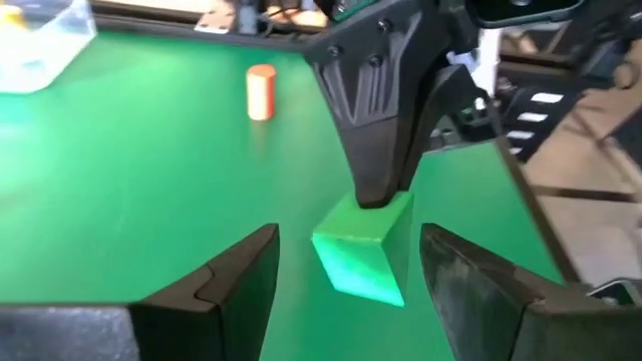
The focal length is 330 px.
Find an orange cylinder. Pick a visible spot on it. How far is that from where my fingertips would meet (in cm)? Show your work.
Where the fingertips would meet: pixel (353, 240), depth ≈ 11.0 cm
Orange cylinder: pixel (262, 92), depth ≈ 38.4 cm
Forward = object depth - fingertip depth = 38.4 - 11.0 = 27.4 cm
Right of the fingertips ≈ -8.2 cm
Down from the fingertips ≈ -12.6 cm
Total distance = √(forward² + right² + down²) = √(27.4² + (-8.2)² + (-12.6)²) = 31.3 cm
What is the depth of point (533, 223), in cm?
34.9
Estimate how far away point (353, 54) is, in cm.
13.1
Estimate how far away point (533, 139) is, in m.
0.662
